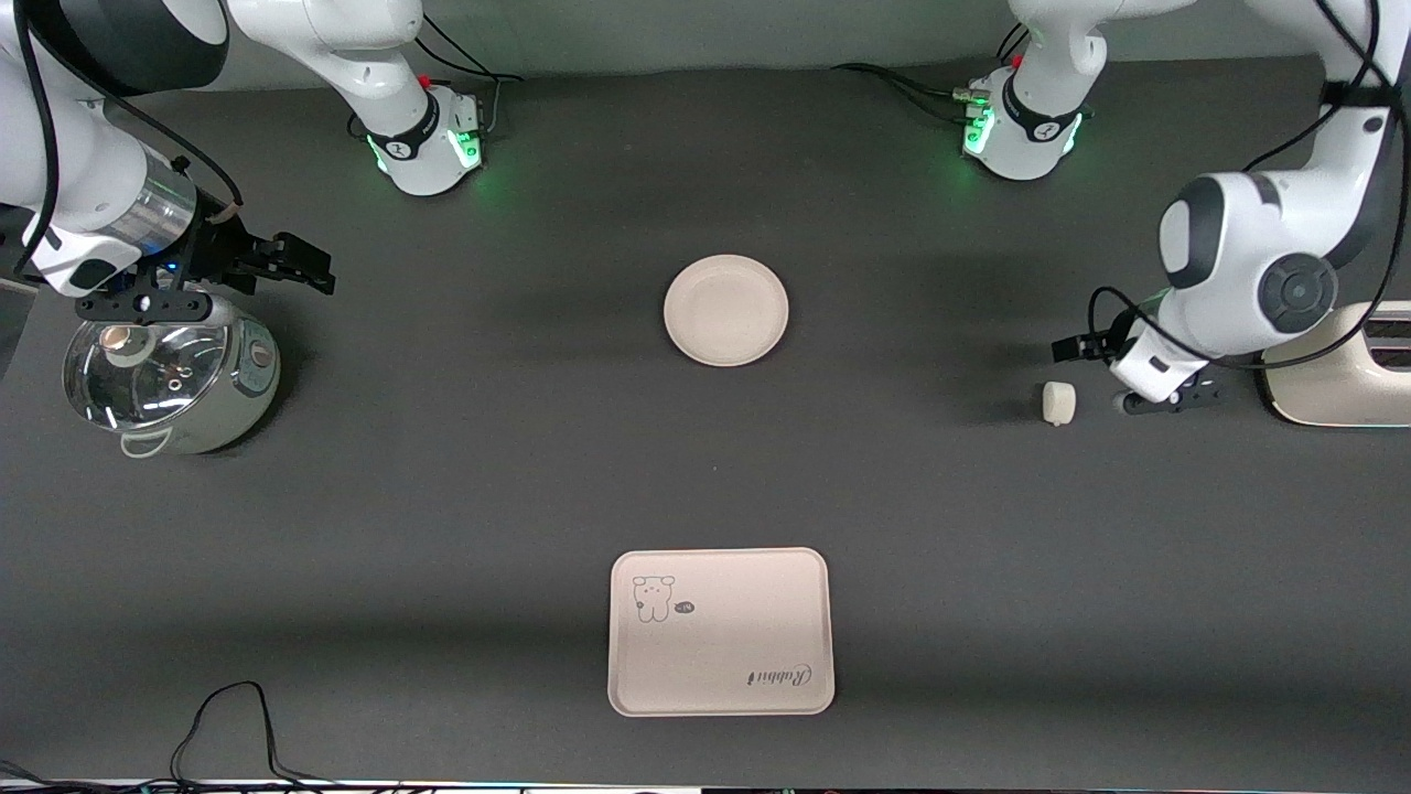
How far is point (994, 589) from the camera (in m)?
0.997
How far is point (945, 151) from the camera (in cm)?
125.4
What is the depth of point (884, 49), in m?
1.307
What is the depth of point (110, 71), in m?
0.489
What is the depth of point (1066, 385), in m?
1.062
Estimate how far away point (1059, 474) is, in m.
1.047
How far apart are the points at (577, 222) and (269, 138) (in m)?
0.620
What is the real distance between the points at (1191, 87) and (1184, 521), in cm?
79.8
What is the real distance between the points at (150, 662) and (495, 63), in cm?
112.1
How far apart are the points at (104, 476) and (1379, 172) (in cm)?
164.3
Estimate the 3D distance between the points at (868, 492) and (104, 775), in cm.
111.3
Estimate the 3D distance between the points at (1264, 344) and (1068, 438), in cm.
42.6
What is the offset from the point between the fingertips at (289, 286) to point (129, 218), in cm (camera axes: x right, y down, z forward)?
0.6, -1.7, -21.8
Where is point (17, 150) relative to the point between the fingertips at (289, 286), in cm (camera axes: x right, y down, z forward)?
0.2, -3.9, -30.1
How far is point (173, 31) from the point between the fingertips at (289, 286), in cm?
31.4
